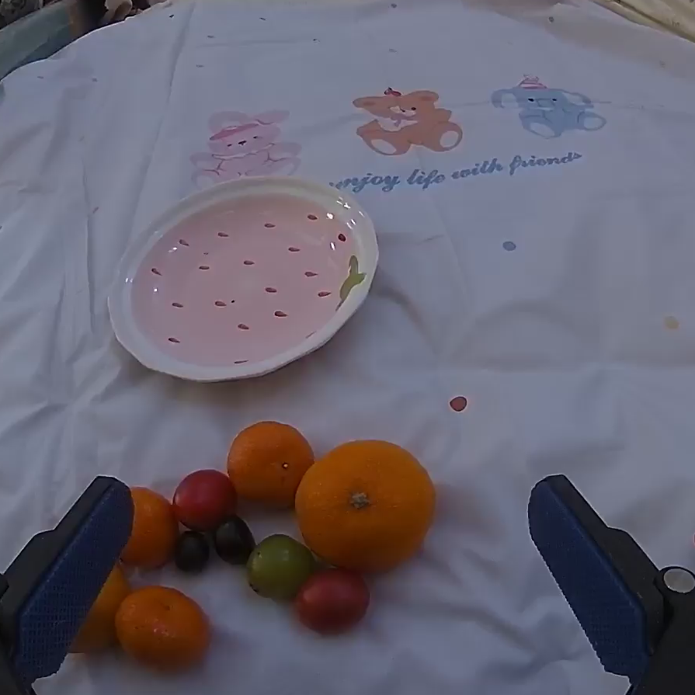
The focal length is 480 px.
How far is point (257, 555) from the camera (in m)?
0.202
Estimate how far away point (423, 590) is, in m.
0.195
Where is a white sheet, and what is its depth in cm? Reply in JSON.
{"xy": [646, 313], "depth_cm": 26.9}
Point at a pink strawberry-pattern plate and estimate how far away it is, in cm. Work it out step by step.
Position in the image: (244, 278)
Edge pixels: (112, 327), (373, 229)
Span in pixels = √((373 - 112)² + (327 - 229)²) = 279 px
True span ≈ 19.8 cm
Distance from the camera = focal length · true span / span in pixels = 480 · 19.8 / 279 = 34.1 cm
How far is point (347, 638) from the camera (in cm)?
18.6
